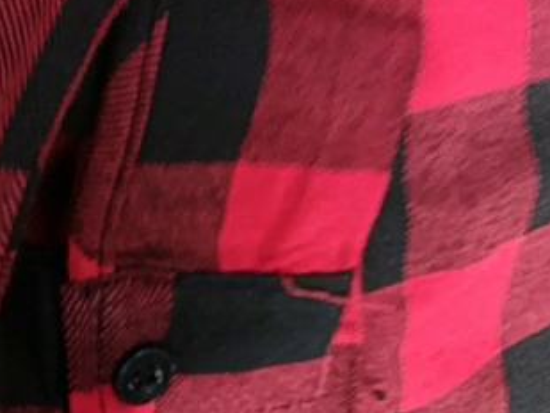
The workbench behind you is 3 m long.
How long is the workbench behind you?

3 m long

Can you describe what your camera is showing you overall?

I see a close-up of a red and black checked garment that fills the whole view. Part of it looks like a sleeve with a cuff, fastened with a dark button. The cloth has some folds and seams.

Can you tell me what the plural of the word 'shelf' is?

The plural of 'shelf' is 'shelves'.

How far does the spot at (355,294) lie from the point of view of this shot?

129 millimetres

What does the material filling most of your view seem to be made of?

It seems to be a soft woven fabric, probably cotton flannel.

Looking at this photo, what's the depth of the spot at (111,182)?

93 millimetres

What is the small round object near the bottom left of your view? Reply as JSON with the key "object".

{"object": "button"}

Need depth of the buttoned cuff at (143,374) from the camera.

107 millimetres

Between the spot at (234,260) and the spot at (344,332), how much farther out is the latter?

21 millimetres

